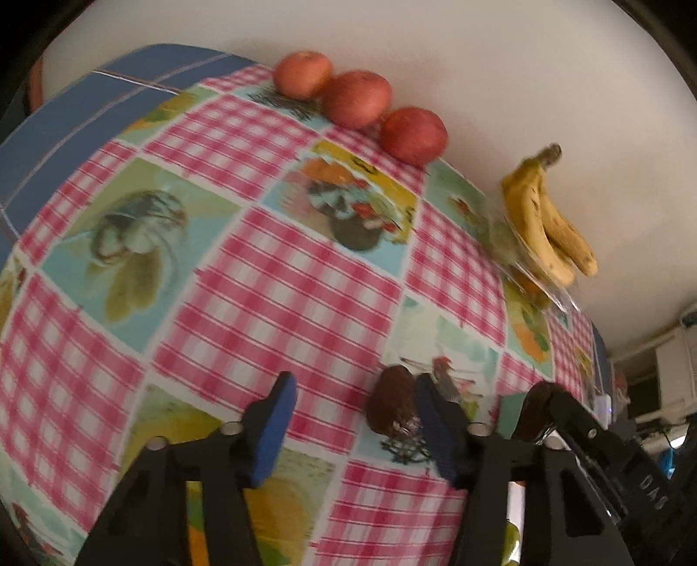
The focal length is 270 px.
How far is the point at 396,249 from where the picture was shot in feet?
0.688

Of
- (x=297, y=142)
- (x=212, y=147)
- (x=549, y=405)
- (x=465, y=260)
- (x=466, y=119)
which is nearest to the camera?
(x=549, y=405)

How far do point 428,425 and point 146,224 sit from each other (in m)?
0.196

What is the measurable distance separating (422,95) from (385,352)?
33.4 cm

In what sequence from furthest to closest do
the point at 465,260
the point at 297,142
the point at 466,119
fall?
the point at 466,119 → the point at 465,260 → the point at 297,142

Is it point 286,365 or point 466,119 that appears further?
point 466,119

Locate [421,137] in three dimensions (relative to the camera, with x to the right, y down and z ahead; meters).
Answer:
(0.073, -0.180, 0.237)

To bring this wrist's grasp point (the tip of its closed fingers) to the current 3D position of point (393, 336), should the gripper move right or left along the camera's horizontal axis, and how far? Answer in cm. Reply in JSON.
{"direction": "right", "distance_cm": 2.8}

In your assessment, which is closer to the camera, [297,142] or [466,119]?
[297,142]

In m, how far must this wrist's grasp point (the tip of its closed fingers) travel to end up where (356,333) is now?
0.044

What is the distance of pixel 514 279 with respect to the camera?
29.4 centimetres

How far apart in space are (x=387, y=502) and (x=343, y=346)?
0.108 m

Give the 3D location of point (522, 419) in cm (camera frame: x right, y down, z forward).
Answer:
(11.3, 7.6, 14.0)

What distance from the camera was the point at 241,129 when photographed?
18.7cm

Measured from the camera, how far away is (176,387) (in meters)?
0.113

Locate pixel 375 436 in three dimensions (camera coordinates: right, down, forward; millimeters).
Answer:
(14, 81, 152)

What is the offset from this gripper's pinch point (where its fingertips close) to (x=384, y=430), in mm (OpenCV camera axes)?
(18, 34, 6)

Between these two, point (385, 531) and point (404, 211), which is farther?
point (404, 211)

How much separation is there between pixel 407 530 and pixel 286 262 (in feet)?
0.660

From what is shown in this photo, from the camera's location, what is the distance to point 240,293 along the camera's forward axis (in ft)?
0.481

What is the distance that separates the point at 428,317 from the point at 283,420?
5.71 inches

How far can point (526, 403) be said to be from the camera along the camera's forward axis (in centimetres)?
14.2

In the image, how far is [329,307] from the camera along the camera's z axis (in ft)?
0.554

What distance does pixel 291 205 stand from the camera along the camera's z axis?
18.1cm

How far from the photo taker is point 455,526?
0.482 feet

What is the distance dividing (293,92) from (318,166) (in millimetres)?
131

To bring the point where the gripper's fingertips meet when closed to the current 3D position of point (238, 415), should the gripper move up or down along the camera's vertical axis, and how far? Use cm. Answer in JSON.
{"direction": "down", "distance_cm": 2.2}
